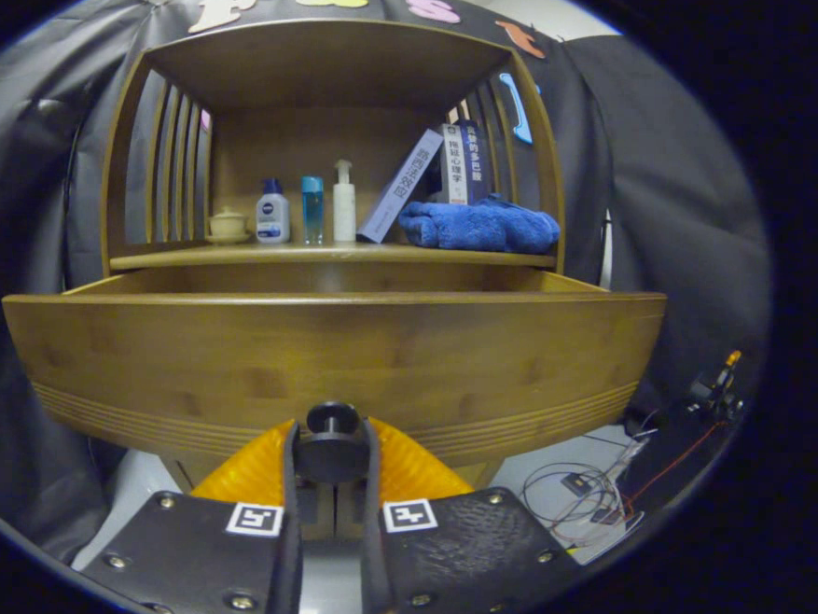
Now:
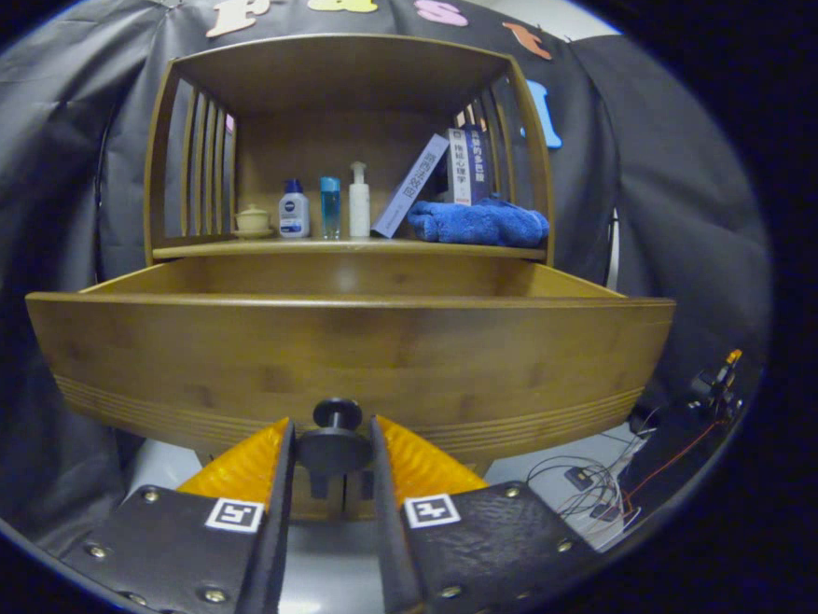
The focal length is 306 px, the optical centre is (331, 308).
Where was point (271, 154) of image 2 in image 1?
[250, 153]
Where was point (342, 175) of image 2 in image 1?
[326, 175]
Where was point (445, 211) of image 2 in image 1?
[446, 212]
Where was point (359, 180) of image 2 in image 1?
[344, 180]
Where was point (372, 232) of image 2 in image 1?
[358, 237]
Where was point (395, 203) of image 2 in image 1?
[384, 205]
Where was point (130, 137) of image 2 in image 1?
[100, 136]
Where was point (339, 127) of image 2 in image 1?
[323, 123]
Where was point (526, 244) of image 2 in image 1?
[535, 249]
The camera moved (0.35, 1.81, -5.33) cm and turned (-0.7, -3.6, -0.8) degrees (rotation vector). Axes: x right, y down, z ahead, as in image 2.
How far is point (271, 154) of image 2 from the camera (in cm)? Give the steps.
Same point in image 1: (250, 153)
Lens distortion: too large to triangulate
Depth ≈ 63.4 cm
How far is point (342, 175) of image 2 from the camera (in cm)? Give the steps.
Same point in image 1: (326, 175)
Lens distortion: too large to triangulate
Depth ≈ 64.5 cm
